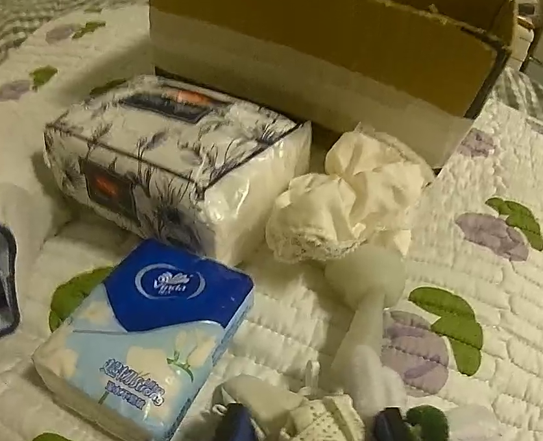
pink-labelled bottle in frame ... 0
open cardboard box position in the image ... column 334, row 27
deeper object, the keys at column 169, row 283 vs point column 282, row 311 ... Keys not visible
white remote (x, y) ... Not in frame
